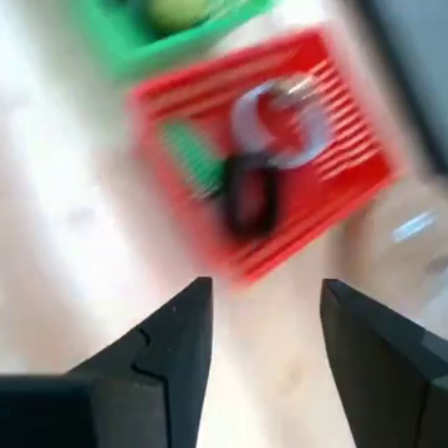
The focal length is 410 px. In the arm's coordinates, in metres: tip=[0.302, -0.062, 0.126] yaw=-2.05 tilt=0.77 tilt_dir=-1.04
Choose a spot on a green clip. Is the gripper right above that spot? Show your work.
Green clip: at (194, 159)
Where the gripper would land: (133, 317)
Offset right in the image ~ 0.023 m
Offset up in the image ~ 0.091 m
Image right, in the arm's axes = (cos(yaw), sin(yaw)) = (cos(-2.05), sin(-2.05)) = (-0.461, -0.887)
Image up, in the arm's axes = (-sin(yaw), cos(yaw)) = (0.887, -0.461)
Move = offset right * image right + offset up * image up = 0.023 * (-0.461, -0.887) + 0.091 * (0.887, -0.461) = (0.070, -0.062) m
Target = tip + move = (0.302, -0.062) + (0.070, -0.062) = (0.372, -0.124) m
Distance to move = sqrt(0.070**2 + (-0.062)**2) = 0.094 m
Lined up (within 0.02 m)? 0.094 >= 0.02, so no
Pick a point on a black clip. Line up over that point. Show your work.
Black clip: at (248, 200)
Where the gripper would land: (133, 317)
Offset right in the image ~ 0.050 m
Offset up in the image ~ 0.066 m
Image right, in the arm's axes = (cos(yaw), sin(yaw)) = (cos(-2.05), sin(-2.05)) = (-0.461, -0.887)
Image up, in the arm's axes = (-sin(yaw), cos(yaw)) = (0.887, -0.461)
Move = offset right * image right + offset up * image up = 0.050 * (-0.461, -0.887) + 0.066 * (0.887, -0.461) = (0.035, -0.075) m
Target = tip + move = (0.302, -0.062) + (0.035, -0.075) = (0.337, -0.137) m
Distance to move = sqrt(0.035**2 + (-0.075)**2) = 0.083 m
Lined up already (within 0.02 m)? 0.083 >= 0.02, so no
